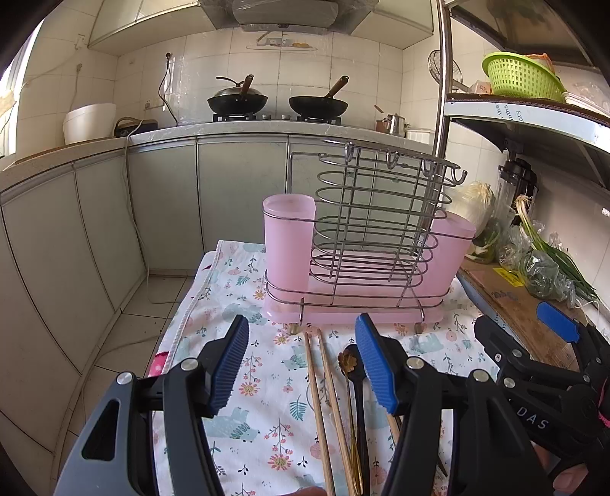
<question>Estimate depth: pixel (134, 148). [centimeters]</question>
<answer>77.5 cm</answer>
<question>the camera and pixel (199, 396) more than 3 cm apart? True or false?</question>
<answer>true</answer>
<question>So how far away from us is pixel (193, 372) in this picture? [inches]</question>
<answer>2.7 in</answer>
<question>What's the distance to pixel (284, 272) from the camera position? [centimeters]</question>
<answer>28.0 cm</answer>
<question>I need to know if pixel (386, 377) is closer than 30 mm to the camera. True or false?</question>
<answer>false</answer>
